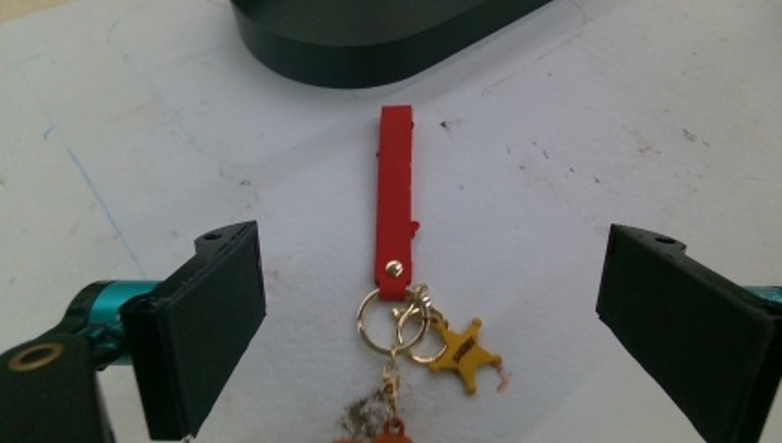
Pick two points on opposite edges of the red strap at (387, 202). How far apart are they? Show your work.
Real size ≈ 1.6 cm
Edges: (376, 202), (409, 203)
Size in pixels = √((409 − 376)² + (203 − 202)²) = 33 px
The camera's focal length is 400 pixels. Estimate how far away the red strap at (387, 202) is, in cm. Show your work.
Distance from the camera = focal length × real size ÷ size in pixels = 400 × 1.6 ÷ 33 = 19.4 cm
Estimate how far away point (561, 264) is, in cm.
19.1
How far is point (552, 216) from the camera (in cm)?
20.5
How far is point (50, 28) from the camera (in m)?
0.263
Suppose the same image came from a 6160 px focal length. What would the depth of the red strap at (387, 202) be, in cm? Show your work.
Distance from the camera = focal length × real size ÷ size in pixels = 6160 × 1.6 ÷ 33 = 298.7 cm
